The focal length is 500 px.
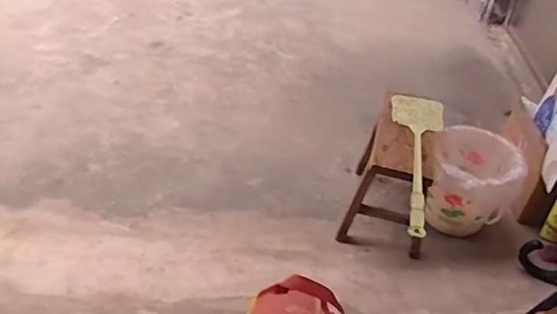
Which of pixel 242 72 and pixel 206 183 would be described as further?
pixel 242 72

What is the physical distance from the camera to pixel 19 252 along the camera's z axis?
122.5cm

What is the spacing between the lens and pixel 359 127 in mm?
1752

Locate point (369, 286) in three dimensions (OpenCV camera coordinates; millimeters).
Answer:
(224, 320, 1223)

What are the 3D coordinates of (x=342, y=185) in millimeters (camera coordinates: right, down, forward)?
(189, 85, 1471)

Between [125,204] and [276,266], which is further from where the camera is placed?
[125,204]

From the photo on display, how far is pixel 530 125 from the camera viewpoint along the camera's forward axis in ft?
4.105

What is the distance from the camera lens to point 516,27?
198.9cm

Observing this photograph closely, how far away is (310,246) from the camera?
1.300 m

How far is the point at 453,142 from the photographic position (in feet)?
4.366

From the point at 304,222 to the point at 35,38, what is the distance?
1482mm

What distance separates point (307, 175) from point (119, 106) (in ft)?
2.690

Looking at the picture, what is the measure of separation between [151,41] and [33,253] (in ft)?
3.810

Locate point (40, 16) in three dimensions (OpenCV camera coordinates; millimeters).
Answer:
(-1058, -625, 2210)

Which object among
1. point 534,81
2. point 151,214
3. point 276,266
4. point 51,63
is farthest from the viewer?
point 51,63

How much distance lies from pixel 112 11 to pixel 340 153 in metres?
1.387

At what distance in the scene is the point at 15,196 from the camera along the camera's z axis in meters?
1.443

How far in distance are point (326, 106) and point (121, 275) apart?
3.106ft

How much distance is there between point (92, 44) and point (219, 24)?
55.7 cm

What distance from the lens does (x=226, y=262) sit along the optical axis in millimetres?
1261

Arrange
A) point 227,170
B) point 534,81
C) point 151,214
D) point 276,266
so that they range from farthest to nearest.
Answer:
point 534,81
point 227,170
point 151,214
point 276,266

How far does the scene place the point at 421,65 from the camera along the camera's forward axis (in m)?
1.952

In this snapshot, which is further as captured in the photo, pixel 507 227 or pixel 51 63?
pixel 51 63
